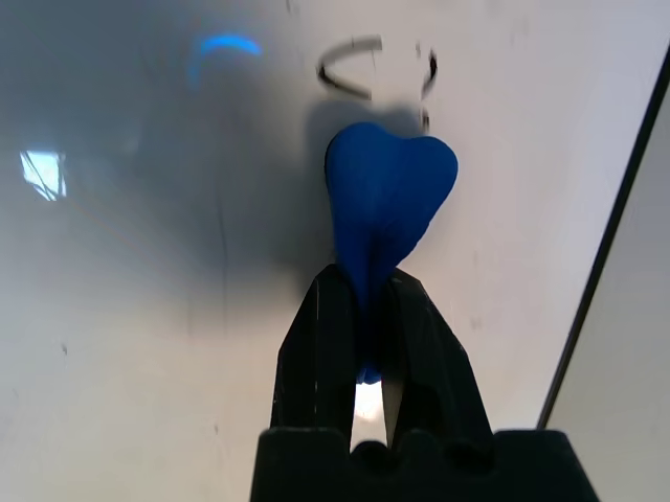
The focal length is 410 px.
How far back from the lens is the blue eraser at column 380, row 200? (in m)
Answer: 0.106
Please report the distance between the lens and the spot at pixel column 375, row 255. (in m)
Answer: 0.108
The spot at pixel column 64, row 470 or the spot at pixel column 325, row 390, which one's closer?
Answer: spot at pixel column 325, row 390
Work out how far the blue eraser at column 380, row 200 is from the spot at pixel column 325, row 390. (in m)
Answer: 0.052
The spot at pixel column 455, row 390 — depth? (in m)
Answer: 0.074
